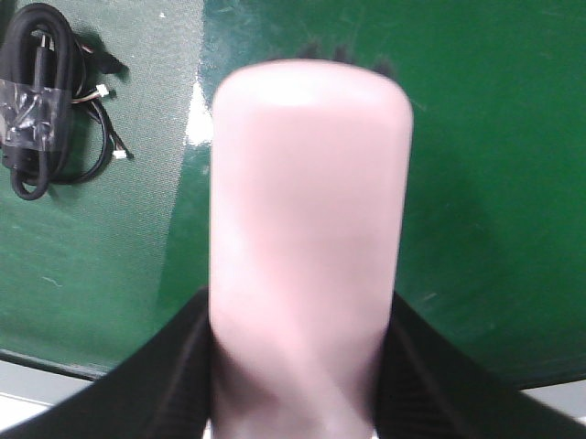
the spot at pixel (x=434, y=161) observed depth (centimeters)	26.6
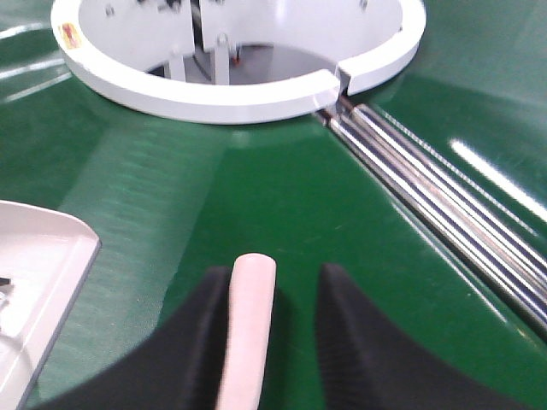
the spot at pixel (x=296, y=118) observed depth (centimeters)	60.1
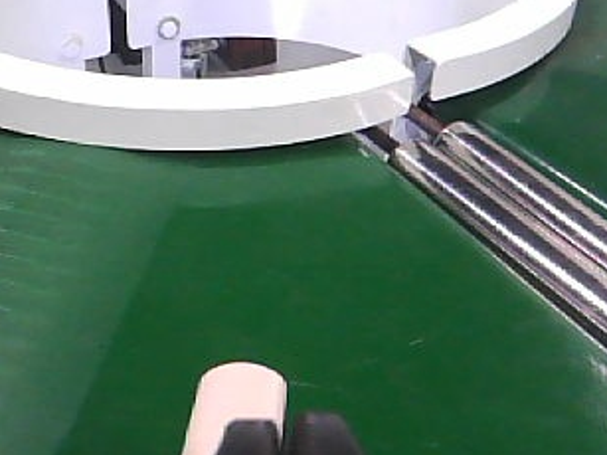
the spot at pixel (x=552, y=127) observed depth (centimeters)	71.3
